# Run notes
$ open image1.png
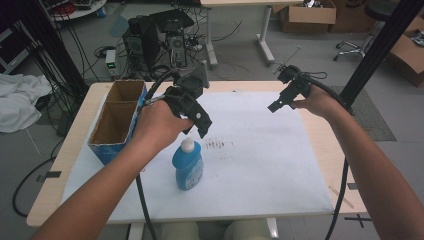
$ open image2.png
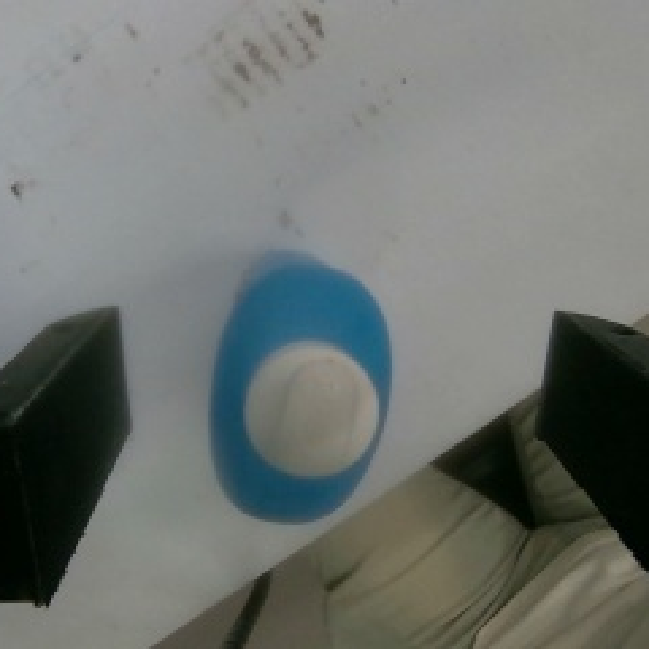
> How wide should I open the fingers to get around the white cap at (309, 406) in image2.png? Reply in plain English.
A grasp on the white cap at (309, 406) in image2.png requires a jaw opening of about 31 millimetres.
